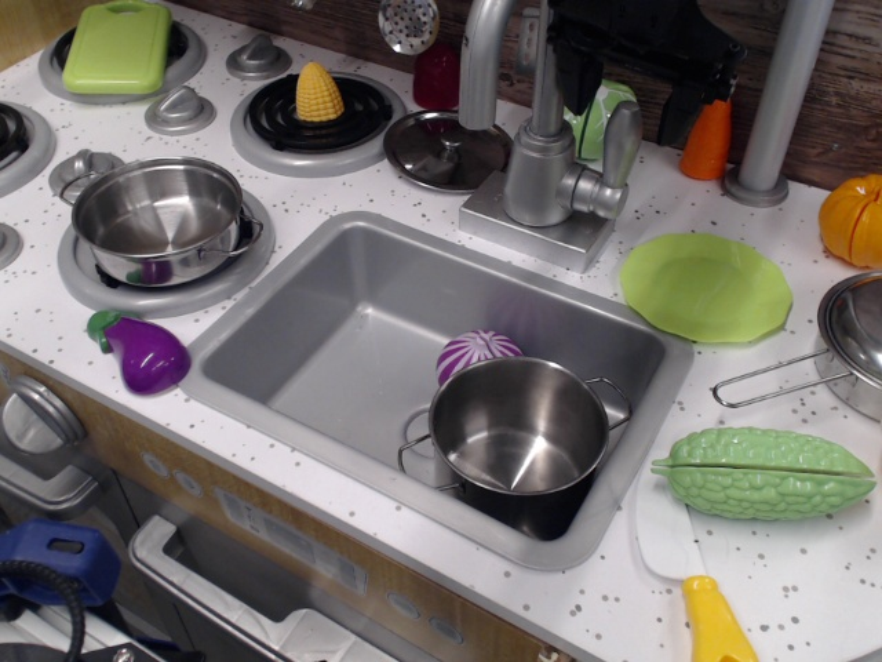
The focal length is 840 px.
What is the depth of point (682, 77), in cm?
42.2
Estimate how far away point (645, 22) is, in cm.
40.0
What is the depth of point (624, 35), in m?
0.413
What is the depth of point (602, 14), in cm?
42.3
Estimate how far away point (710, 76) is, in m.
0.415
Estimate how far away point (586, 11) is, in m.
0.425
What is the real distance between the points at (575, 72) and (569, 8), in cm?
3.4
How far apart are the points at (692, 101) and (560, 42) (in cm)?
7.5
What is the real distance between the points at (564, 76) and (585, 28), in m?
0.028
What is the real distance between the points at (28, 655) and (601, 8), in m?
0.375
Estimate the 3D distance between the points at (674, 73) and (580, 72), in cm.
5.1
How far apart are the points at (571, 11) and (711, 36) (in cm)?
7.1
